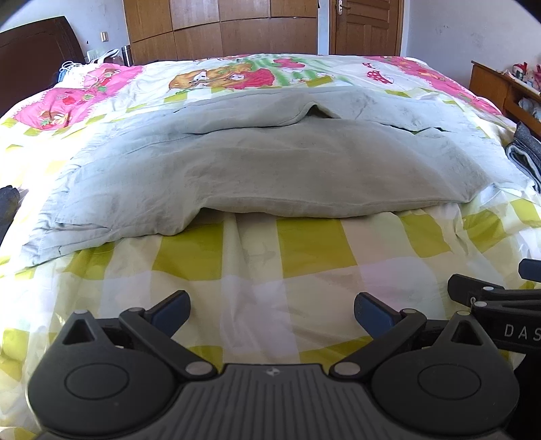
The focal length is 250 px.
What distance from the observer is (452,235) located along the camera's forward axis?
205 mm

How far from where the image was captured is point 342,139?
11.97 inches

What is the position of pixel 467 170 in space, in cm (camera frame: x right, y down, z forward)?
(25.6, -8.6, 25.0)

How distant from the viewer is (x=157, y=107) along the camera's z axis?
44.8 centimetres

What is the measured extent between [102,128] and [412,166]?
0.54 m

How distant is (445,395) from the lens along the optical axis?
41 mm

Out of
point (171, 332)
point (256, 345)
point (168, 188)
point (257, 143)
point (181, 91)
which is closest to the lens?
point (171, 332)

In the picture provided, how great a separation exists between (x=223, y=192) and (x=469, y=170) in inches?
11.98

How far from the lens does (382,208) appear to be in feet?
0.72

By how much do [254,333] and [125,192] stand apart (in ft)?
0.66

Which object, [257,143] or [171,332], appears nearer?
[171,332]

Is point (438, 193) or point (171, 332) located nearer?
point (171, 332)

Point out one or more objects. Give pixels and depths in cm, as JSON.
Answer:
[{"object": "bed", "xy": [271, 263], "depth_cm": 19.0}]

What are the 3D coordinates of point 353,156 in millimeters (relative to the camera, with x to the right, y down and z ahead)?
(96, -93, 278)

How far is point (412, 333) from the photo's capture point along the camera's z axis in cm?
7.3

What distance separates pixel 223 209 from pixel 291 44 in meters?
2.26

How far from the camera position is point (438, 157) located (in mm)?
287

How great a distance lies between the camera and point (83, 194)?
0.796 feet
